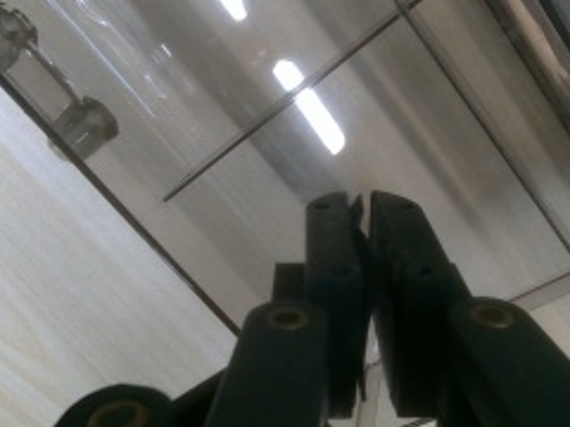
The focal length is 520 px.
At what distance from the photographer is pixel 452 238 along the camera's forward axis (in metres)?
0.15

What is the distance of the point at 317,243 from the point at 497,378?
3.9 cm

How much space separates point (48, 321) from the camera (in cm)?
17.8

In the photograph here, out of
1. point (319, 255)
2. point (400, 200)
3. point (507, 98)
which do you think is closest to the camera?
point (319, 255)

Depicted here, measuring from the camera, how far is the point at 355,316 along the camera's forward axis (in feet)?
0.26

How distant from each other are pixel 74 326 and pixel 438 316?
0.462 ft

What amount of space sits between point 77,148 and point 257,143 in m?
0.05

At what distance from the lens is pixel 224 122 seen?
14.9cm

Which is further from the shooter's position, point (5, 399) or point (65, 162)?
point (5, 399)

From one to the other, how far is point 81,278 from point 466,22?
140mm

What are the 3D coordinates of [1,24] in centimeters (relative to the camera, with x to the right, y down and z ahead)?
(-5.8, -3.9, 10.7)

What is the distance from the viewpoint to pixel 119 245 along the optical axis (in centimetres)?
16.5

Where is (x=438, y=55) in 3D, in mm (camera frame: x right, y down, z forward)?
(41, -43, 136)

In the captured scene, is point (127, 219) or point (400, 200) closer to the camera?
point (400, 200)

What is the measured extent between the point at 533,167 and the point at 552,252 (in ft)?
0.09

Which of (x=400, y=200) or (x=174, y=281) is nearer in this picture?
(x=400, y=200)

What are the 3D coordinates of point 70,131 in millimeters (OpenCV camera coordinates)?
(-46, -18, 112)

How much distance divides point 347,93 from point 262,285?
66 mm

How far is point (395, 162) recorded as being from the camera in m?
0.15

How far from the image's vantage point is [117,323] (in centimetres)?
17.6

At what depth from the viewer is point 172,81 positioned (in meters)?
0.15

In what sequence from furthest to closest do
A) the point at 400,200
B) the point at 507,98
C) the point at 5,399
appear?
the point at 5,399, the point at 507,98, the point at 400,200

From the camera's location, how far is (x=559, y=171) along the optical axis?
0.470 feet
